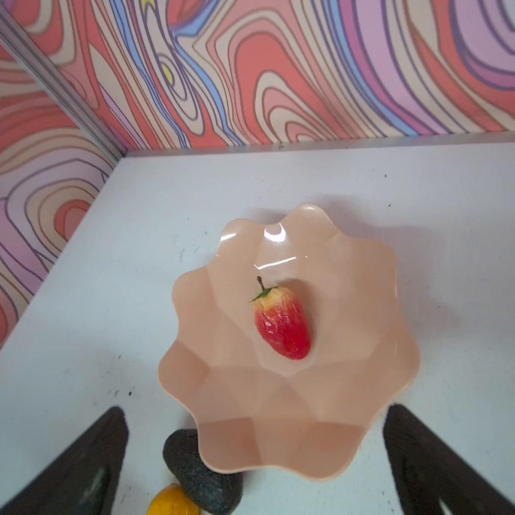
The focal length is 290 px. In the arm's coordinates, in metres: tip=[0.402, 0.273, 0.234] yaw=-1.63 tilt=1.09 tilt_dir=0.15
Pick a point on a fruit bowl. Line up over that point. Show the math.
Fruit bowl: at (355, 289)
Where the gripper would land: (330, 442)
Offset right in the image ≈ 0.043 m
Offset up in the image ≈ 0.128 m
Image right, in the arm's axes = (cos(yaw), sin(yaw)) = (cos(-1.63), sin(-1.63)) = (-0.059, -0.998)
Image up, in the arm's axes = (-sin(yaw), cos(yaw)) = (0.998, -0.059)
Move = offset right × image right + offset up × image up = 0.043 × (-0.059, -0.998) + 0.128 × (0.998, -0.059) = (0.125, -0.050) m
New position = tip + move = (0.402, 0.273) + (0.125, -0.050) = (0.527, 0.223) m
Distance to move = √(0.125² + (-0.050)²) = 0.135 m
Lined up before the move (within 0.02 m)? 0.135 ≥ 0.02, so no
